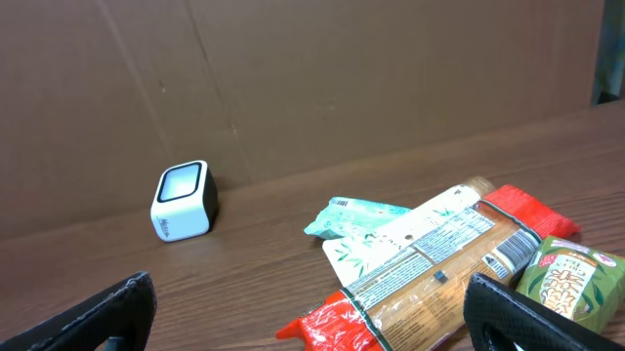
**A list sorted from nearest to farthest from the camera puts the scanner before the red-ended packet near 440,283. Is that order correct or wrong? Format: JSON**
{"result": "wrong"}

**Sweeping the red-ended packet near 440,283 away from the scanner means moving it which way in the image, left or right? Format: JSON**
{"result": "right"}

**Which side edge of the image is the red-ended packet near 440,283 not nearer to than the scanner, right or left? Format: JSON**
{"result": "left"}

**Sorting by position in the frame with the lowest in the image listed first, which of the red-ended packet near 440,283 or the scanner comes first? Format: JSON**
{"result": "the red-ended packet"}

